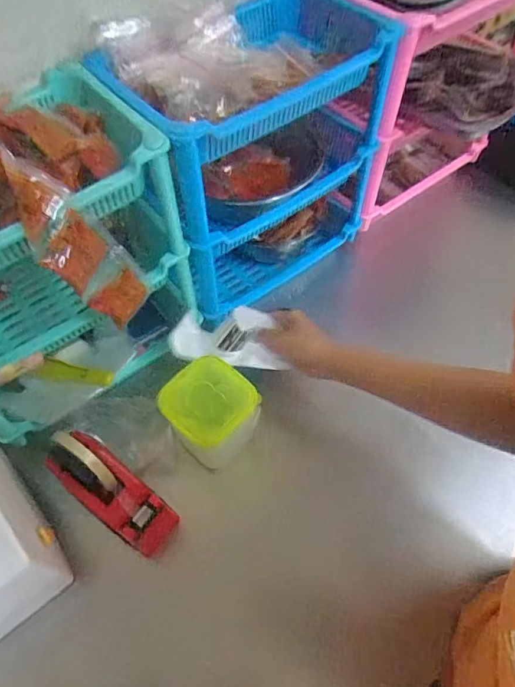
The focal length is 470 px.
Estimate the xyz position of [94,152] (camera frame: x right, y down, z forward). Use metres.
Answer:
(-0.148, -0.172, 0.427)

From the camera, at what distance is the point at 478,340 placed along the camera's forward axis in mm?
1146

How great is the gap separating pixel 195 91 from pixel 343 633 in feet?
2.15

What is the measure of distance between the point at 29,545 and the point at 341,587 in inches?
15.70

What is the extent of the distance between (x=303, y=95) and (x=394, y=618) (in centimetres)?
63.2

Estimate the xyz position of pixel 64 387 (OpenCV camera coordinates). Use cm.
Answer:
(-25.4, 5.9, 60.7)

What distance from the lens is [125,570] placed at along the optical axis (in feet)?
1.88

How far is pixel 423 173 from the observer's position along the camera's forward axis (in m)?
0.88

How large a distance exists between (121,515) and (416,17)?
65.2cm

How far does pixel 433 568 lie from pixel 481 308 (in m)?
0.69

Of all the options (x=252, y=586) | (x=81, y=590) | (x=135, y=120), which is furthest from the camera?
(x=252, y=586)

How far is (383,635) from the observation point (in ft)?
1.94

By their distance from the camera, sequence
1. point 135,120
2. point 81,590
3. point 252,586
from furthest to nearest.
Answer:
point 252,586
point 81,590
point 135,120

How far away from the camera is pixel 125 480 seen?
527 mm

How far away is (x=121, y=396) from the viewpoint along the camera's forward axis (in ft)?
1.97

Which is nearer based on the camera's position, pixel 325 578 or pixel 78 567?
pixel 78 567

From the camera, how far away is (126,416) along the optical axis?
0.59 m

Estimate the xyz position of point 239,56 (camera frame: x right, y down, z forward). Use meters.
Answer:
(-0.018, -0.280, 0.469)

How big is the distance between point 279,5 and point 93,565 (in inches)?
27.91

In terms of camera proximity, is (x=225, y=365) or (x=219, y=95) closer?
(x=219, y=95)

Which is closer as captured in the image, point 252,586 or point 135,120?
point 135,120

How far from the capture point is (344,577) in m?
0.61

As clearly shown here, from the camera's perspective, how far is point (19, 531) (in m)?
0.42
